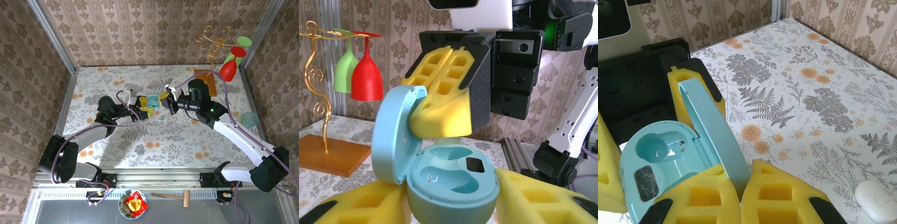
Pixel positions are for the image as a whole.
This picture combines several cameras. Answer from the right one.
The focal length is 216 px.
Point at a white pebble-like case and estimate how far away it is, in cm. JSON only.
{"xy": [876, 202], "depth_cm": 31.5}
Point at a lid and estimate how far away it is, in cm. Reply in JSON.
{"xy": [717, 130], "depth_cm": 7.6}
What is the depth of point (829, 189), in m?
0.359
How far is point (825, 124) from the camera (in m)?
0.450
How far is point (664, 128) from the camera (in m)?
0.110
